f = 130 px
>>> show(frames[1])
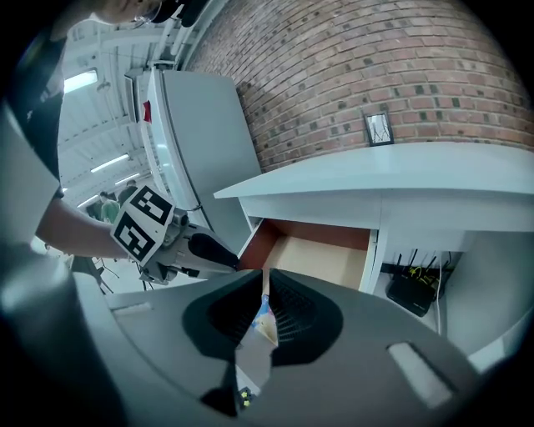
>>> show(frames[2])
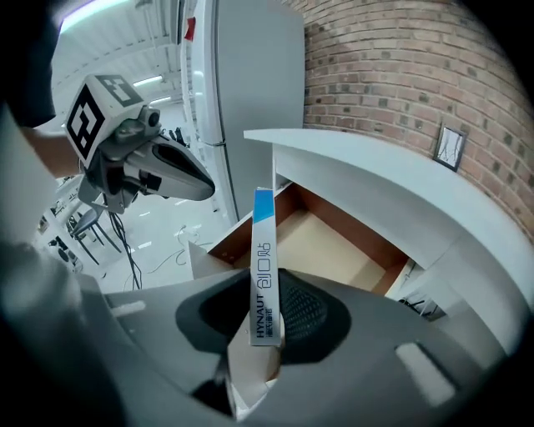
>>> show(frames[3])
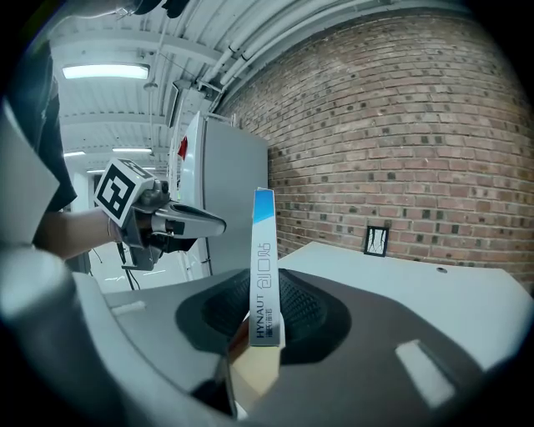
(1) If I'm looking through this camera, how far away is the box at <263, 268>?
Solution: 10.1 cm
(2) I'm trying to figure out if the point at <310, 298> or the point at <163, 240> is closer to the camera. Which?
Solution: the point at <310, 298>
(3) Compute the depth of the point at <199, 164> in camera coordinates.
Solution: 59.7 cm
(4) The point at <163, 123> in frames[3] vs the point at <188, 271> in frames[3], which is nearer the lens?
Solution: the point at <188, 271> in frames[3]
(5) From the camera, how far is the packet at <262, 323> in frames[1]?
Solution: 24.4 cm
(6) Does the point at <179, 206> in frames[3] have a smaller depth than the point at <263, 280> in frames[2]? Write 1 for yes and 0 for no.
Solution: 0
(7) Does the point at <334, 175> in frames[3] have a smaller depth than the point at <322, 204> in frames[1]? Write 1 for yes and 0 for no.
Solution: 0
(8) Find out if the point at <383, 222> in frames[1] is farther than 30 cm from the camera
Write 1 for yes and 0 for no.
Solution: 0
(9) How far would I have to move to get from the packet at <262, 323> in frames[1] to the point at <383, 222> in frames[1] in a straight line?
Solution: 32.9 cm
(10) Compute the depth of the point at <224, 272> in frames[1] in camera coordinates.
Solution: 18.4 cm
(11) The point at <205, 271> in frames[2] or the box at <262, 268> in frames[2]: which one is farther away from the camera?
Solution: the point at <205, 271> in frames[2]
